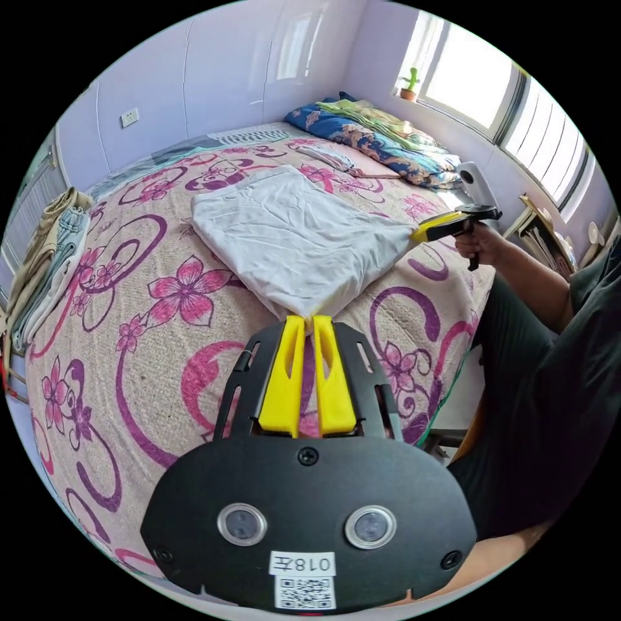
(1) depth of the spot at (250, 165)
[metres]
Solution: Roughly 0.445 m from the viewpoint.
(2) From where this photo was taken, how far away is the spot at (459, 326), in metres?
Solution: It's 0.291 m away.
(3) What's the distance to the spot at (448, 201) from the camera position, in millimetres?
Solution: The camera is 690 mm from the spot at (448, 201).
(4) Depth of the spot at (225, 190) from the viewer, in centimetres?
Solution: Roughly 31.2 cm.
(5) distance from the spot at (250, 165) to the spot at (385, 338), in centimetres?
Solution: That's roughly 63.6 cm.
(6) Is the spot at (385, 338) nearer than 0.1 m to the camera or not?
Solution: no
